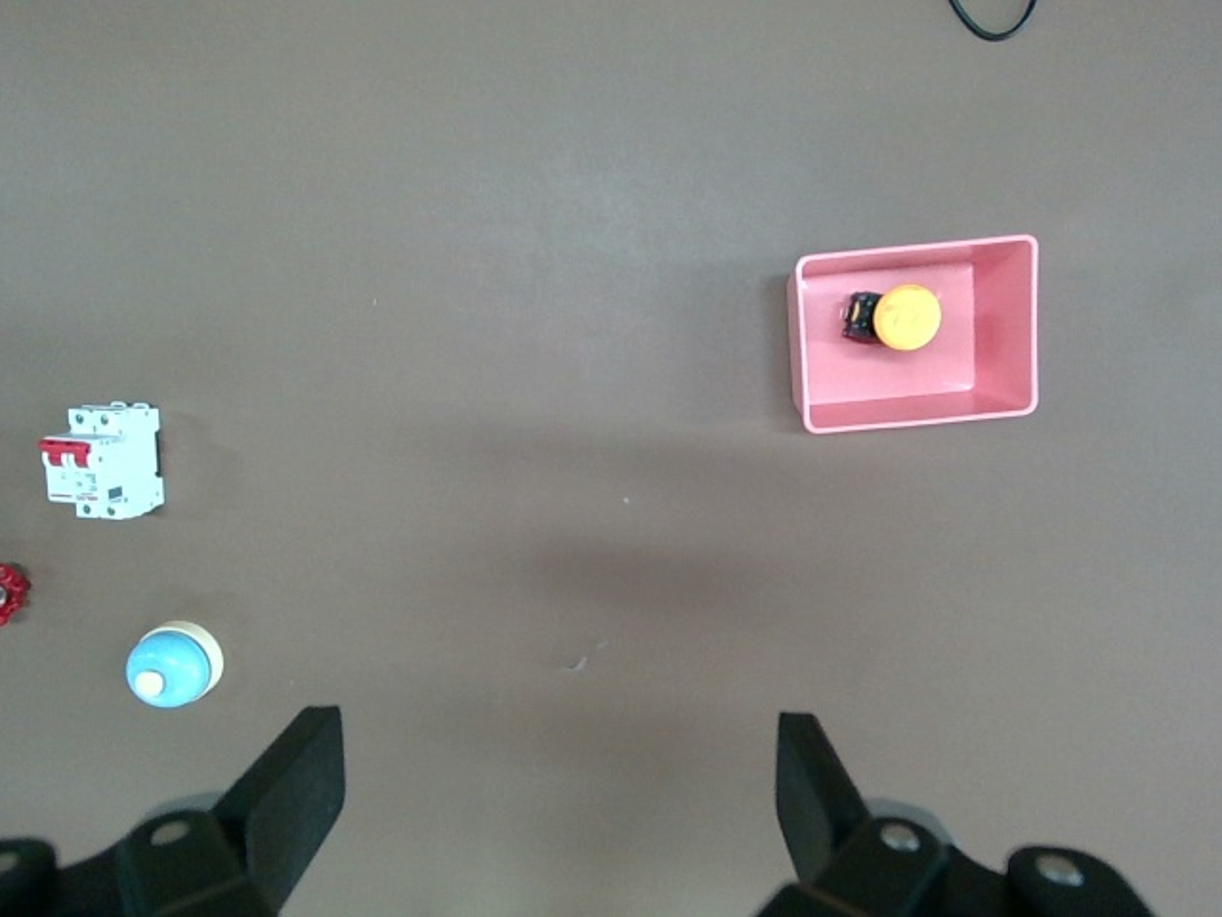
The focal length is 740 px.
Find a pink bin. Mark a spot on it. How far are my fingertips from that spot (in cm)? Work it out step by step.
Where the fingertips would meet: at (567, 730), depth ≈ 16.4 cm
Pink bin: at (974, 373), depth ≈ 51.8 cm
Ahead = object depth − fingertip depth = 51.8 − 16.4 = 35.4 cm
Right of the fingertips ≈ 26.4 cm
Down from the fingertips ≈ -12.2 cm
Distance = √(ahead² + right² + down²) = √(35.4² + 26.4² + (-12.2)²) = 45.8 cm
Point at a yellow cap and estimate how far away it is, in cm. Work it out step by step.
Location: (905, 314)
Edge pixels: (873, 318), (940, 318)
Size in the image = 940 − 873 = 67 px
Actual size ≈ 3.9 cm
Depth = focal length × actual size / size in the image = 740 × 3.9 / 67 = 43.1 cm
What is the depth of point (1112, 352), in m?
0.514
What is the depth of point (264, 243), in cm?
52.0
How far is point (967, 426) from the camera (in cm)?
52.7
